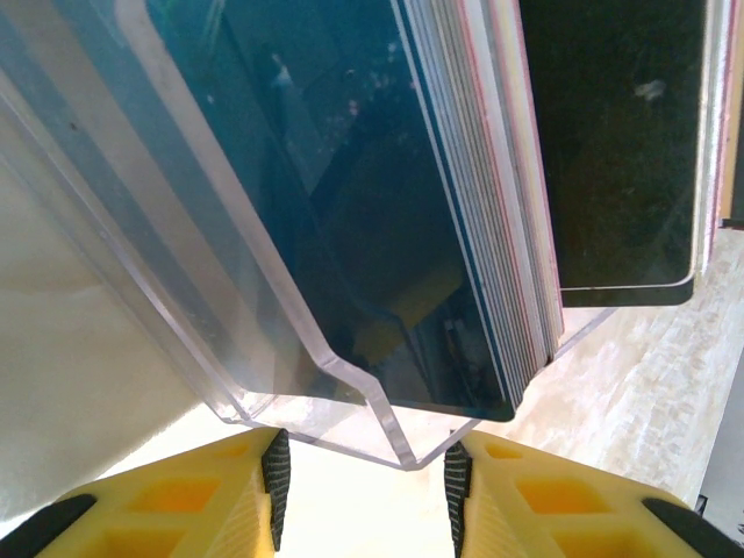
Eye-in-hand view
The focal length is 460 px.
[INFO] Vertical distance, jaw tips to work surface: 0.03 m
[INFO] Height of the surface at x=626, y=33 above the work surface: 0.06 m
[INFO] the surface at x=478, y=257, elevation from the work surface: 0.06 m
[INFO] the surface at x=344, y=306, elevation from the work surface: 0.04 m
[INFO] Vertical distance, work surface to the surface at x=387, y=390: 0.04 m
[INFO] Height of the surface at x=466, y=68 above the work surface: 0.06 m
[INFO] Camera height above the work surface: 0.09 m
